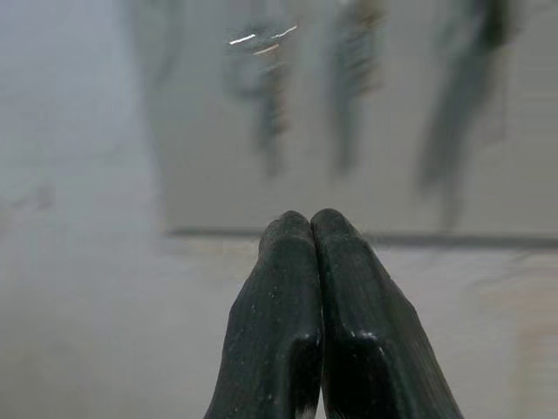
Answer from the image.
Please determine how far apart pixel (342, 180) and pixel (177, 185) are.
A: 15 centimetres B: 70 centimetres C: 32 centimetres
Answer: A
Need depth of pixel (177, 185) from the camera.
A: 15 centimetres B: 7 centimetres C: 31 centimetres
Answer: C
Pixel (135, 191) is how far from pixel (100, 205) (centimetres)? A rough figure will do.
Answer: 5 centimetres
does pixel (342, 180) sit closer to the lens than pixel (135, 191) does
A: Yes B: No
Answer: A
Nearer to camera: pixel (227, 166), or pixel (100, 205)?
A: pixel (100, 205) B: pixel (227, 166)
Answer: B
